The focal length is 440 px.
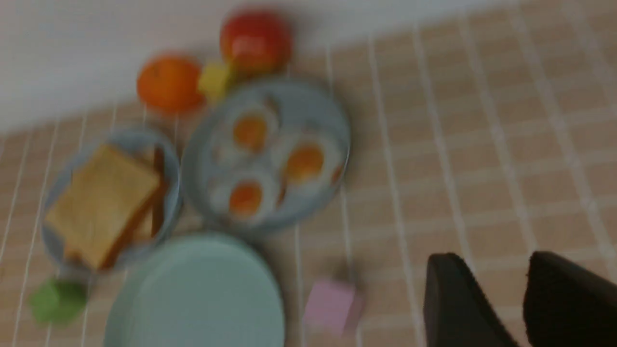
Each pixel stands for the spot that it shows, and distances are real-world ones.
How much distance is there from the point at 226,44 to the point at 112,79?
0.223 meters

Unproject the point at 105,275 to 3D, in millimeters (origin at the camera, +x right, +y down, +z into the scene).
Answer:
(-224, 99, 464)

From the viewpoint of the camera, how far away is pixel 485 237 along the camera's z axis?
1.136 feet

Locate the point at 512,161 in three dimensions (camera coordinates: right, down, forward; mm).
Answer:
(161, -17, 364)

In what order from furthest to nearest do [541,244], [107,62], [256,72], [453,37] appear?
1. [107,62]
2. [256,72]
3. [453,37]
4. [541,244]

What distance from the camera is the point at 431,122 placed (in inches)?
15.92

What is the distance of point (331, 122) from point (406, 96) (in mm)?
77

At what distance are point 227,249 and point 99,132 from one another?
26.7cm

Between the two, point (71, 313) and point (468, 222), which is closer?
point (468, 222)

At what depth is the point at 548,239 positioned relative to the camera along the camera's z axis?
0.330m

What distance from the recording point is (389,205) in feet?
1.261

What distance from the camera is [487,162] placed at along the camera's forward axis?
37.1cm

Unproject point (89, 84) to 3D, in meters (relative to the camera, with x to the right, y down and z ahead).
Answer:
(-0.311, -0.132, 0.599)

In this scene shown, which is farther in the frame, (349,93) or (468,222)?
(349,93)

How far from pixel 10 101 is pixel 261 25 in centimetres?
44.9

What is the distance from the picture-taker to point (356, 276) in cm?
36.9

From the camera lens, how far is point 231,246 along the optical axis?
1.348ft

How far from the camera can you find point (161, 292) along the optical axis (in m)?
0.429

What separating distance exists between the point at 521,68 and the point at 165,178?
0.374 meters

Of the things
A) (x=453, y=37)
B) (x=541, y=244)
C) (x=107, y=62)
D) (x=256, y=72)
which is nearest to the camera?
(x=541, y=244)

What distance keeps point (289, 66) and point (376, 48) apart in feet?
0.321

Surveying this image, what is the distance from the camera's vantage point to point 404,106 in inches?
16.60

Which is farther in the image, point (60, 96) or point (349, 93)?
point (60, 96)
